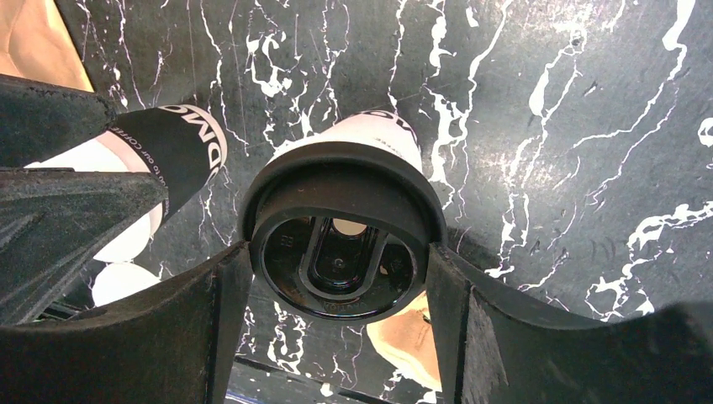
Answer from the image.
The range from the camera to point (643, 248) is 258 mm.
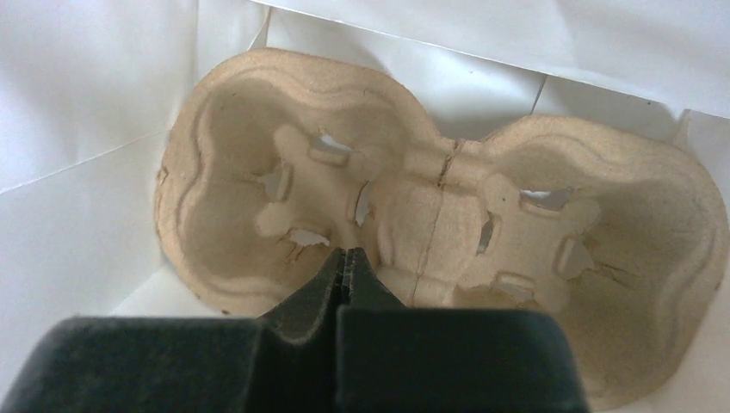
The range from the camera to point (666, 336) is 135 mm.
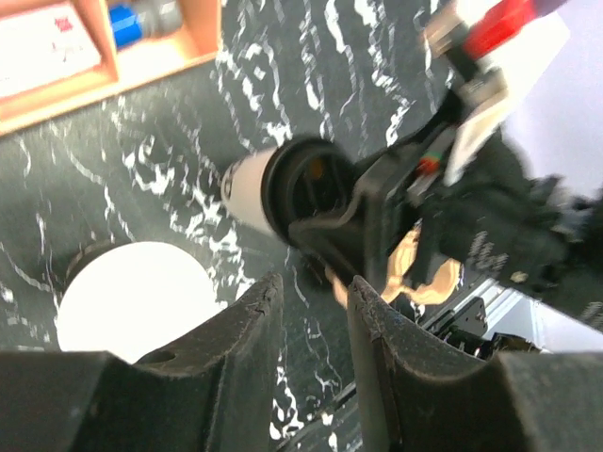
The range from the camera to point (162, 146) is 350 mm.
